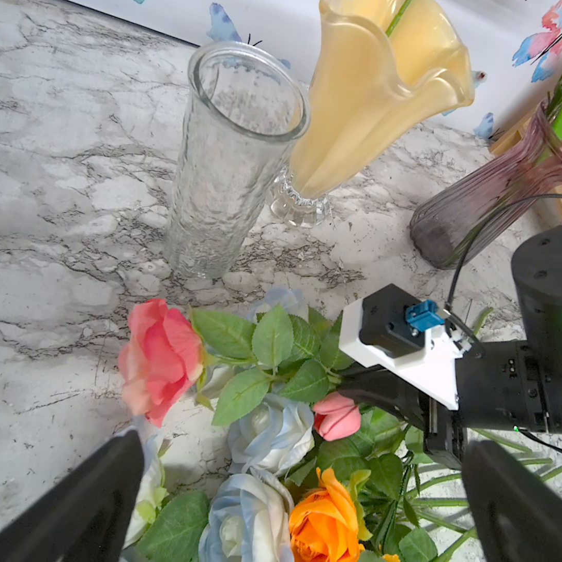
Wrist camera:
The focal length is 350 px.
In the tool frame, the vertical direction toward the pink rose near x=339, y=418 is down.
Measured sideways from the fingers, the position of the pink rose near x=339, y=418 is 31 mm right.
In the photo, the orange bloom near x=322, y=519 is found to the right of the gripper.
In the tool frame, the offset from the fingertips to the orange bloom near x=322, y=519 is 14 mm right, 161 mm down and 70 mm forward.
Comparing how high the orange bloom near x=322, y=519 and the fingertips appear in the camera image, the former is lower.
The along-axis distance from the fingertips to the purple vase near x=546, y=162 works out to 285 mm.
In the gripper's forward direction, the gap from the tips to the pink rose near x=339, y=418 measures 131 mm.
